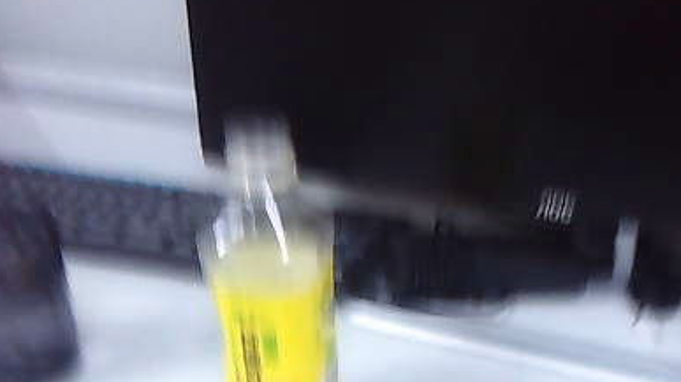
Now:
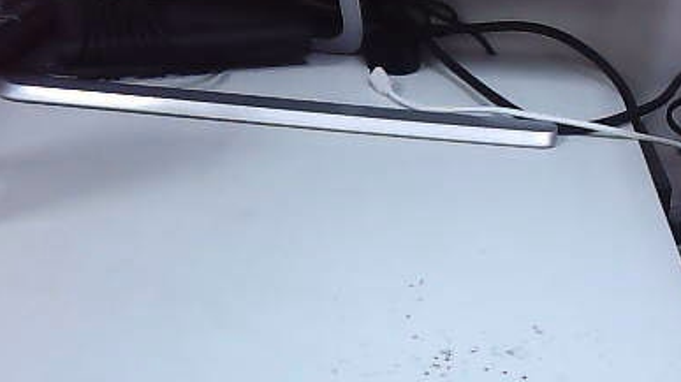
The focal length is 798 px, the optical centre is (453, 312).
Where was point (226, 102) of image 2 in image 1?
[521, 348]
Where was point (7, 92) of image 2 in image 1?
[348, 319]
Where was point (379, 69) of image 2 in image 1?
[645, 314]
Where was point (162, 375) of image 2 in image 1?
out of view
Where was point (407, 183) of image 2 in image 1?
out of view
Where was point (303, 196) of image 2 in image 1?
out of view
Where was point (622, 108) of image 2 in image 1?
out of view
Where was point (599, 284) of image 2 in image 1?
out of view
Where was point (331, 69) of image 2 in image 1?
[600, 308]
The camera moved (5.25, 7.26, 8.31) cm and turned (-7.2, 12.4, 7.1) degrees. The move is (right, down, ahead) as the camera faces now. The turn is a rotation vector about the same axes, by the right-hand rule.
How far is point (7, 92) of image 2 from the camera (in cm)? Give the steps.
In image 1: (348, 319)
Lens distortion: small
Corrected for the turn = (348, 319) rotated by (7.2, -12.4, -7.1) degrees = (159, 241)
Parallax in x = 159 - 7 = 152 px
Pixels from centre = 159 - 453 = -294 px
Depth = (focal length * move right - pixels from centre * move ahead) / parallax = (798 * 5.25 - (-294) * 8.31) / 152 = (4189.5 - (-2443.14)) / 152 = 6632.64 / 152 = 43.6 cm
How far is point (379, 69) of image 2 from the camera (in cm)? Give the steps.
In image 1: (645, 314)
Lens distortion: small
Corrected for the turn = (645, 314) rotated by (7.2, -12.4, -7.1) degrees = (462, 202)
Parallax in y = 202 - 69 = 133 px
Pixels from centre = 202 - 312 = -110 px
Depth = (focal length * move down - pixels from centre * move ahead) / parallax = (798 * 7.26 - (-110) * 8.31) / 133 = (5793.48 - (-914.1)) / 133 = 6707.58 / 133 = 50.4 cm
